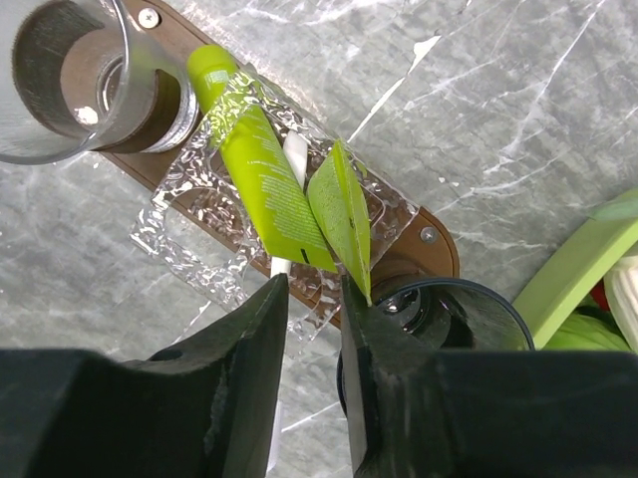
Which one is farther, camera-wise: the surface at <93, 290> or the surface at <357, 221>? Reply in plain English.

For the surface at <93, 290> versus the surface at <357, 221>, the deeper object is the surface at <93, 290>.

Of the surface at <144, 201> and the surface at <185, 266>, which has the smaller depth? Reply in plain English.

From the camera's viewpoint, the closer of the surface at <144, 201> and the surface at <185, 266> is the surface at <185, 266>.

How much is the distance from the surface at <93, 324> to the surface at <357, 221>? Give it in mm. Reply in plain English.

A string stretched from the surface at <93, 324> to the surface at <357, 221> would measure 262mm.

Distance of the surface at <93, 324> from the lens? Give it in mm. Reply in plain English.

The camera sees the surface at <93, 324> at a depth of 298mm.

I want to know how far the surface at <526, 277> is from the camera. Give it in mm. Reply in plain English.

In camera coordinates, the surface at <526, 277> has a depth of 296mm.

